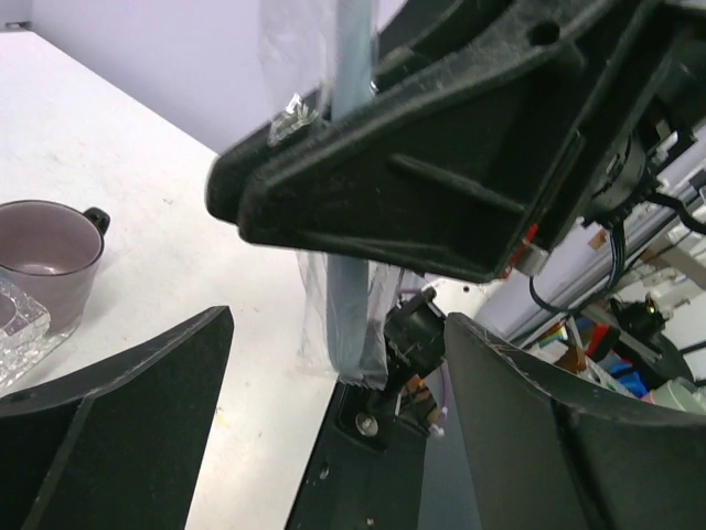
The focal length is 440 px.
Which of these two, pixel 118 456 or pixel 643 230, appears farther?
pixel 643 230

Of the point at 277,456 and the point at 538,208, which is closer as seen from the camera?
the point at 538,208

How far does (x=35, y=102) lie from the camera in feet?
1.96

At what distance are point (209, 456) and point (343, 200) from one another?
375 millimetres

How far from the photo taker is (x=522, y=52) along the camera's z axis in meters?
0.10

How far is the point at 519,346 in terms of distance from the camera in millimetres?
787

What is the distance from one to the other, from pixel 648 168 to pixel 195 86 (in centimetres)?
71.0

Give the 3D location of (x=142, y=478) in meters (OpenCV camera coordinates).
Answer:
(-0.043, 0.043, 0.089)

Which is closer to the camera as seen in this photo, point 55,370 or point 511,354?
point 511,354

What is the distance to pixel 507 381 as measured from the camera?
8.8 centimetres

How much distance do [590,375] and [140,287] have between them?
76.6 cm

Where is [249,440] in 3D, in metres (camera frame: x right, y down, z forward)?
(-0.099, 0.167, 0.426)

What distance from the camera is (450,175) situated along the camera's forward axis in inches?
4.29

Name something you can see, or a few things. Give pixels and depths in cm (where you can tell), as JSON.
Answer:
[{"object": "mug", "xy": [44, 250], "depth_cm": 40.7}, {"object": "tray", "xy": [17, 320]}]

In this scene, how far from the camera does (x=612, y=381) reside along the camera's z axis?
82.6cm

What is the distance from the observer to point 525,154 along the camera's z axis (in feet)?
0.38

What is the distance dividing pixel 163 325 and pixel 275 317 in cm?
14.0

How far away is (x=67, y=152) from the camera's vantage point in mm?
562
